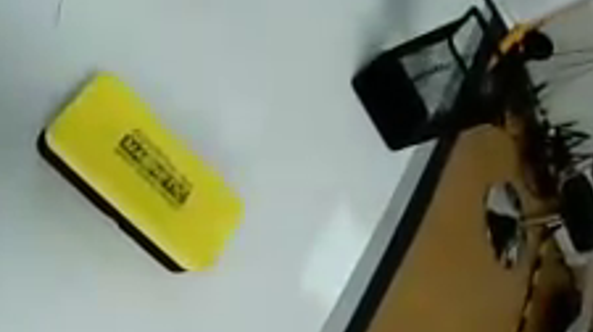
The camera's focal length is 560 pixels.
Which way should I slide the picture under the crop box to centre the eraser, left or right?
Right
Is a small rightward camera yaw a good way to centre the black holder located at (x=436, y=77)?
Yes
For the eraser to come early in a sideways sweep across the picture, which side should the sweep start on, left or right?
Left
